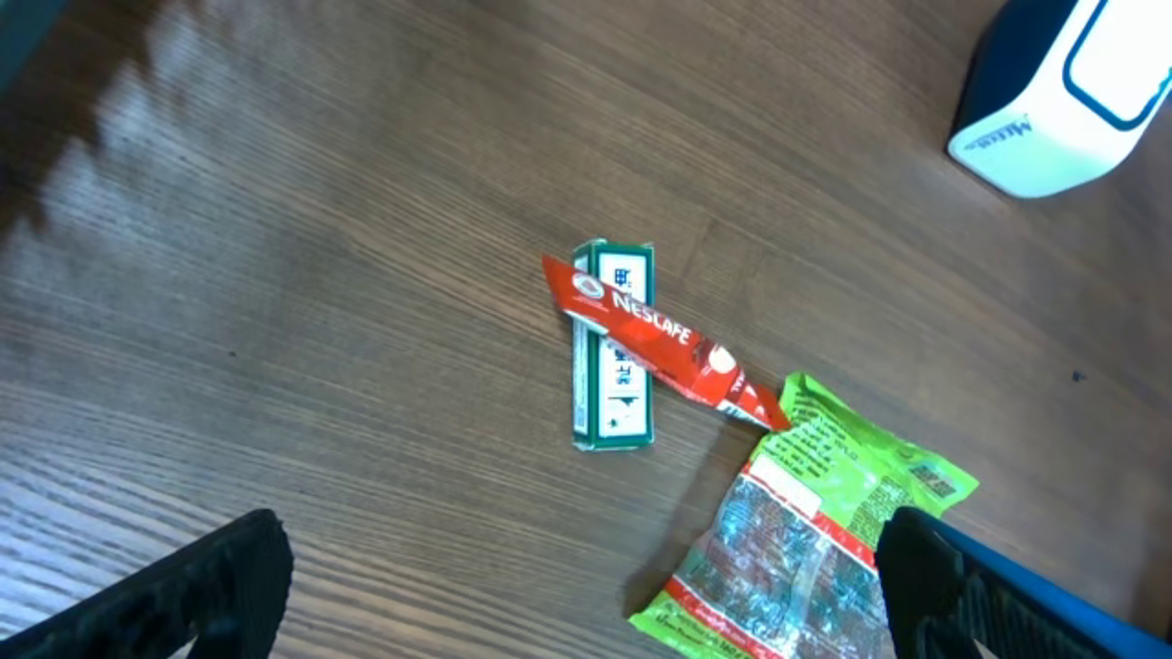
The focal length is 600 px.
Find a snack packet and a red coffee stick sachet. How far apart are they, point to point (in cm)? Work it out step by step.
Snack packet: at (771, 594), depth: about 30.7 cm
Red coffee stick sachet: at (685, 357), depth: about 28.3 cm
Gap in the image plane: about 13.3 cm
Depth gap = 30.7 - 28.3 = 2.4 cm
Total distance = sqrt(gap in the image plane^2 + depth gap^2) = sqrt(13.3^2 + 2.4^2) = 13.5 cm
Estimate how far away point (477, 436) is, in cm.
28.0
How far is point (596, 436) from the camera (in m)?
0.269
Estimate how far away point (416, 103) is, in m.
0.276
